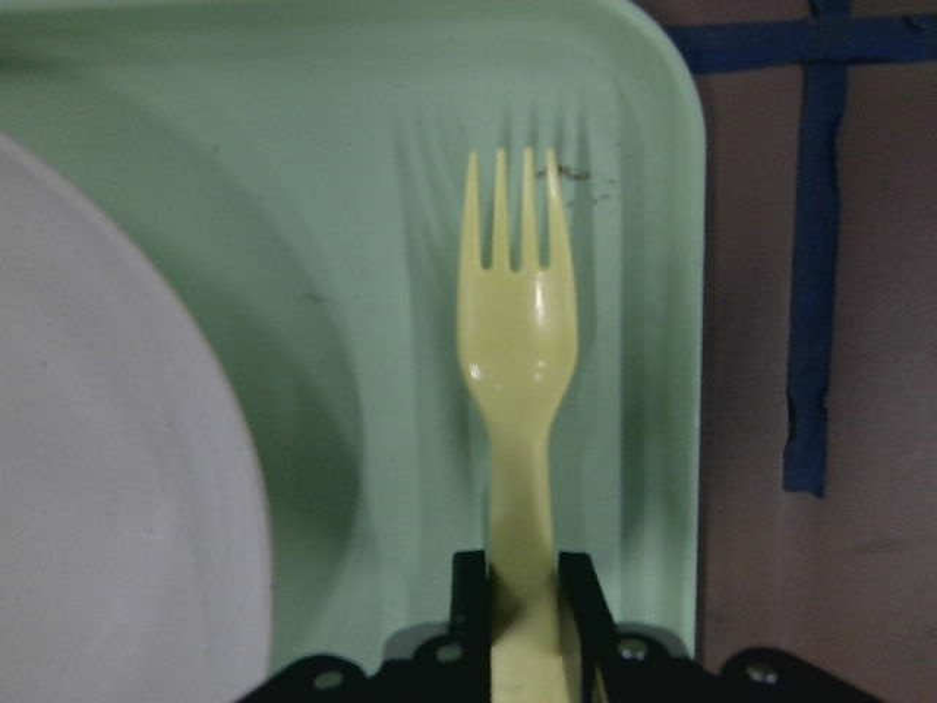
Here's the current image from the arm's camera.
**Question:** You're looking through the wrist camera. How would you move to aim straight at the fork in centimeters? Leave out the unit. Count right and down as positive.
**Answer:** (-0.2, -6.8)

